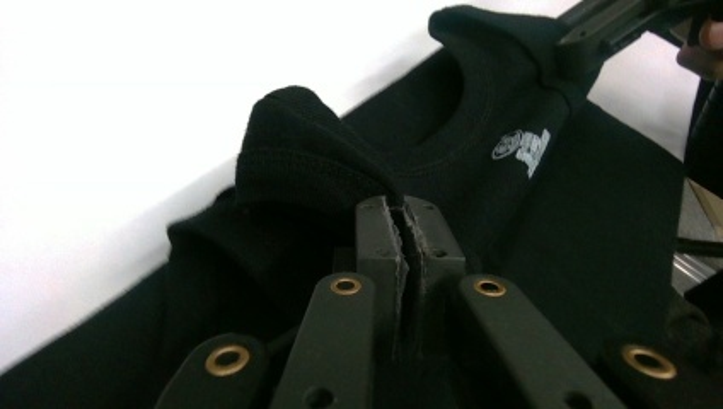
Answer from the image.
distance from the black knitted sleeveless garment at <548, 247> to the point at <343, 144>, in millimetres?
Approx. 148 millimetres.

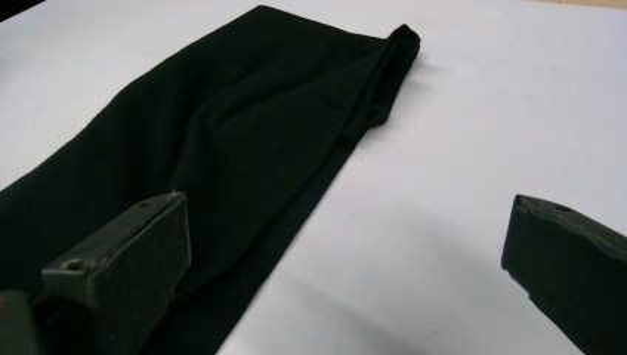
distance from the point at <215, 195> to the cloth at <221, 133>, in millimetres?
Approx. 58 millimetres.

